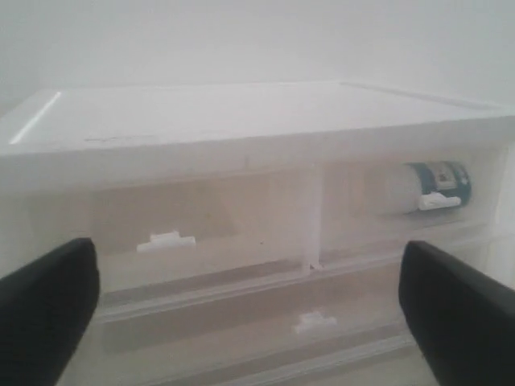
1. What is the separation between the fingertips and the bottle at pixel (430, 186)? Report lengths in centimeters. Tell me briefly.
Distance is 21.5 cm.
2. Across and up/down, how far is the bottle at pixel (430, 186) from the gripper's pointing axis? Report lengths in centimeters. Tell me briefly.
It's 12.6 cm right and 3.8 cm down.
